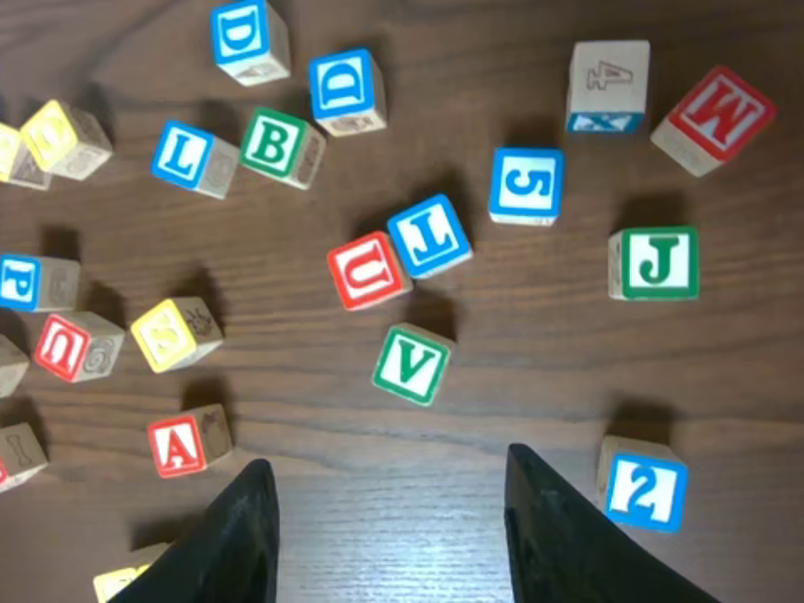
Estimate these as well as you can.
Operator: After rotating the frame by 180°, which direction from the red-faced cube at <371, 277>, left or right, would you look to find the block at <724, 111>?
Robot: left
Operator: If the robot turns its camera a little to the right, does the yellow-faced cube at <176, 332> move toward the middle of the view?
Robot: no
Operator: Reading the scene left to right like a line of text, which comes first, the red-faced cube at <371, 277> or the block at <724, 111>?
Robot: the red-faced cube
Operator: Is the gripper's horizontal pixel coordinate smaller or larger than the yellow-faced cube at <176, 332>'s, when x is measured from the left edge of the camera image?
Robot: larger
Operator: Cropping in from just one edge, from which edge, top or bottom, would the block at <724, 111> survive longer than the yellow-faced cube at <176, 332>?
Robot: bottom
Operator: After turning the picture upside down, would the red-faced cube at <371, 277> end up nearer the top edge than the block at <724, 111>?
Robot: yes
